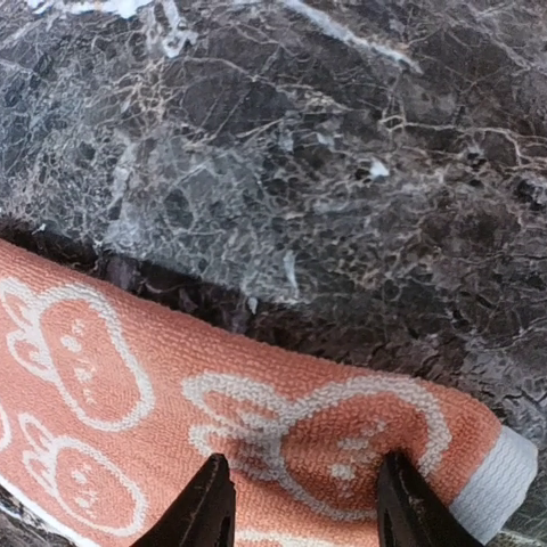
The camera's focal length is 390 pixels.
Prompt: how much to nudge the hand left or right for the towel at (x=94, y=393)
Give it in centimetres. Reply in plain English.
Response: Maybe 6.9 centimeters to the left.

Prompt: What forward distance along the approach axis separates the fingertips from the towel (centimetres)? Reply in plain English.
Response: About 2.0 centimeters, forward only.

